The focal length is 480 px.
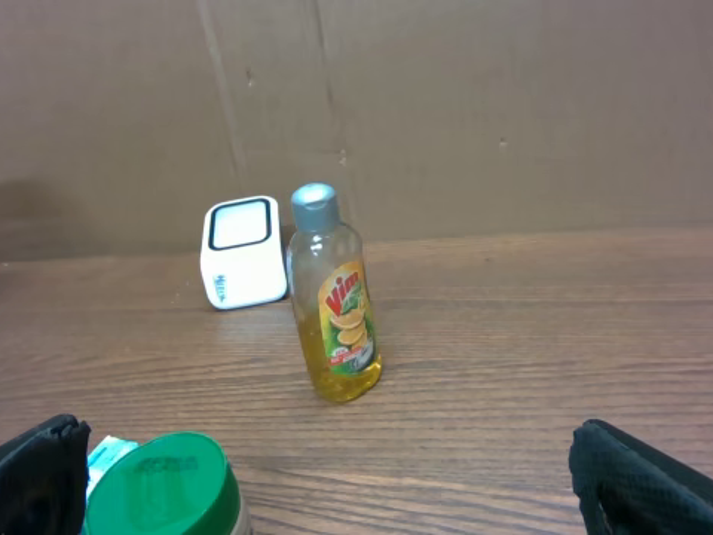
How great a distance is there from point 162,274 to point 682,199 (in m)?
0.644

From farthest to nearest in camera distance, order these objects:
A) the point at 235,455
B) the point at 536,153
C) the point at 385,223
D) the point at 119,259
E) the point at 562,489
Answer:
the point at 119,259, the point at 385,223, the point at 536,153, the point at 235,455, the point at 562,489

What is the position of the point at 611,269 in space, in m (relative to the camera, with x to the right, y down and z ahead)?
(0.256, 0.002, 0.490)

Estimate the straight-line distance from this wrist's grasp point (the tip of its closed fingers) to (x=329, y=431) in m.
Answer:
0.266

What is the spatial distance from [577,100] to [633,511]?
52.5cm

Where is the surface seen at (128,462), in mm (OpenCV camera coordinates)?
(-112, 96, 233)

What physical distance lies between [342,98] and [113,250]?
44.6cm

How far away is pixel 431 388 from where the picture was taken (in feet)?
1.220

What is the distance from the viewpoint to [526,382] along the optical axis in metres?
0.363

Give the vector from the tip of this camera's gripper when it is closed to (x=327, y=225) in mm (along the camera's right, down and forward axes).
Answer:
(-17, -63, 231)

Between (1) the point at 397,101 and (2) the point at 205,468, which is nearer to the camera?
(2) the point at 205,468

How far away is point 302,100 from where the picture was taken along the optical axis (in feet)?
1.907

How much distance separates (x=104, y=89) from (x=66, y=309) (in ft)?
0.969

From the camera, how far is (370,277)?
554mm

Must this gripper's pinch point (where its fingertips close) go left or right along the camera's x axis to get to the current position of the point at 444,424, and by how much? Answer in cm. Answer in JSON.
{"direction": "right", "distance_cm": 6.4}

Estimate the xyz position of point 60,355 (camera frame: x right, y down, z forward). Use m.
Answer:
(-0.313, 0.093, 0.496)

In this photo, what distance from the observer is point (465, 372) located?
0.384 meters

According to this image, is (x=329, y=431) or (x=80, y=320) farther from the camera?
(x=80, y=320)

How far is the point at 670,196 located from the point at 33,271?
0.886 metres

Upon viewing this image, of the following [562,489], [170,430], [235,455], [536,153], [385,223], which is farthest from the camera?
[385,223]

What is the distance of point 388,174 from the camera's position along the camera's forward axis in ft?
1.967

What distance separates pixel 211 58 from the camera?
0.581 metres

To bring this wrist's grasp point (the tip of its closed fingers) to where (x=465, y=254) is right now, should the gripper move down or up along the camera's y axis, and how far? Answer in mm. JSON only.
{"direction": "up", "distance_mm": 49}

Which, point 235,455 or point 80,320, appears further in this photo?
point 80,320

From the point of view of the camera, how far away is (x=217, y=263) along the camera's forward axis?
0.514m

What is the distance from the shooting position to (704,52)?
477 millimetres

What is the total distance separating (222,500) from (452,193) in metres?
0.462
